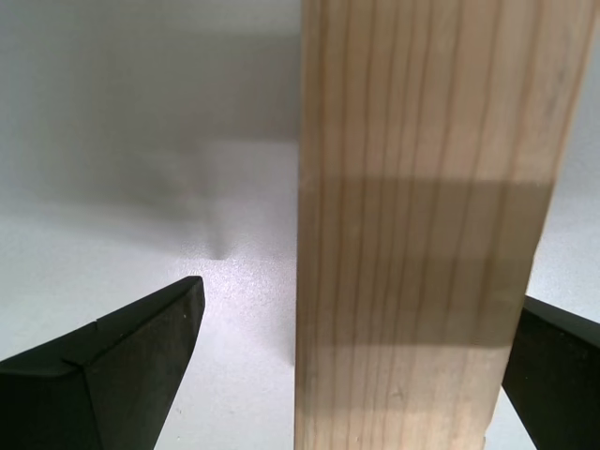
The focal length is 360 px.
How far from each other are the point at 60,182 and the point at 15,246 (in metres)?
0.029

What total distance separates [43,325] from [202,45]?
0.113m

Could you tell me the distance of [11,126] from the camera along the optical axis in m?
0.106

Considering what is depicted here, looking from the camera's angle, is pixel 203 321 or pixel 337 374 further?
pixel 203 321

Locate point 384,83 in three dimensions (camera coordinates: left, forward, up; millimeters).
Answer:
(-10, 48, 19)

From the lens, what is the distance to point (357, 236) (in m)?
0.055

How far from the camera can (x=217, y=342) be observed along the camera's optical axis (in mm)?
136

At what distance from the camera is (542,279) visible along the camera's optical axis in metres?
0.130

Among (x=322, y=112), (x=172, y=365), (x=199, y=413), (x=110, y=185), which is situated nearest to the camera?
(x=322, y=112)

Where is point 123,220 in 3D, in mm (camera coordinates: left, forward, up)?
(60, 118, 2)

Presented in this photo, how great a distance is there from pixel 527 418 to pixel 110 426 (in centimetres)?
8.8

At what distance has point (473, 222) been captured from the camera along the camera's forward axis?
0.052m

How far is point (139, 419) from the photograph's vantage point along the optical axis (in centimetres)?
7.4

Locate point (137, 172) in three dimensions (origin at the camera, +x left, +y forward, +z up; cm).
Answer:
(5.3, 11.3, 1.7)

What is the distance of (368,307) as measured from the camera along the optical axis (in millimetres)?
58

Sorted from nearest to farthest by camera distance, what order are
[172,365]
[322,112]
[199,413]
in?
[322,112], [172,365], [199,413]

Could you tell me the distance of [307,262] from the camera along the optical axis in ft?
0.185

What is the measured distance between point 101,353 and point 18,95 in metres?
0.088

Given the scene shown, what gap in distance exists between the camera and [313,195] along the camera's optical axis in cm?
5.3

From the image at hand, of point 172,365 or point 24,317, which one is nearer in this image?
point 172,365

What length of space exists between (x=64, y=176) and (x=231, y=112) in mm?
57
